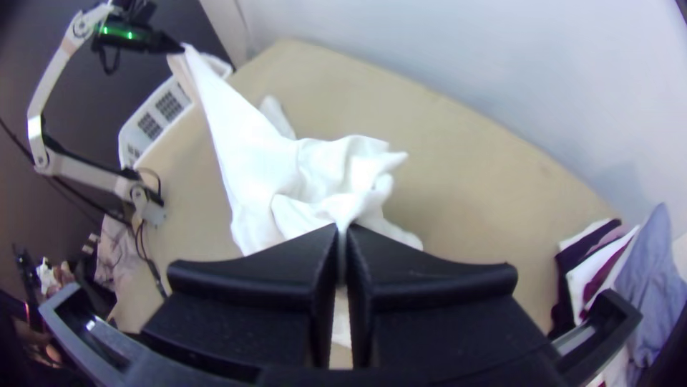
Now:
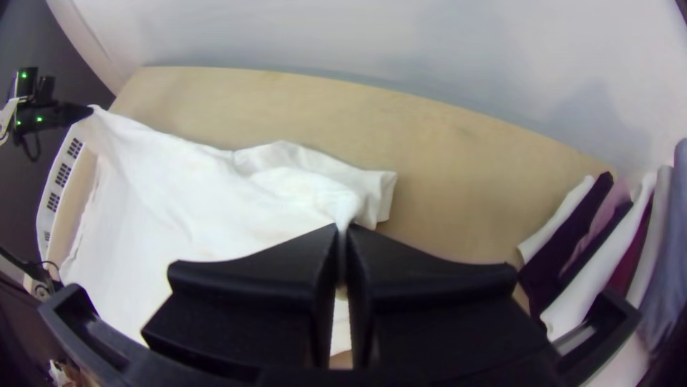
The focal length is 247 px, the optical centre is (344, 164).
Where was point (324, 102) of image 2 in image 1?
[470, 125]
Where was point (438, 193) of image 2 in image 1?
[525, 200]
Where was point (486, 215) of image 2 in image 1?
[547, 221]
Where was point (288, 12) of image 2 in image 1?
[459, 55]
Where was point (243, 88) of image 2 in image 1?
[411, 94]
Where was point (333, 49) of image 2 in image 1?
[478, 90]
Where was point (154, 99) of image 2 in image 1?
[317, 72]
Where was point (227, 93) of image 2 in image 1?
[397, 93]
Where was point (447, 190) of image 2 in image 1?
[530, 200]
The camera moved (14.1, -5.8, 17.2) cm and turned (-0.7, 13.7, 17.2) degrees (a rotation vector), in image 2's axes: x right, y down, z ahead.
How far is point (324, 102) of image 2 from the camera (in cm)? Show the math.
In image 1: (470, 125)
Lens distortion: too large to triangulate
Depth: about 33.5 cm
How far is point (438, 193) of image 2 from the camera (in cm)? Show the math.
In image 1: (525, 200)
Lens distortion: too large to triangulate
Depth: about 25.4 cm
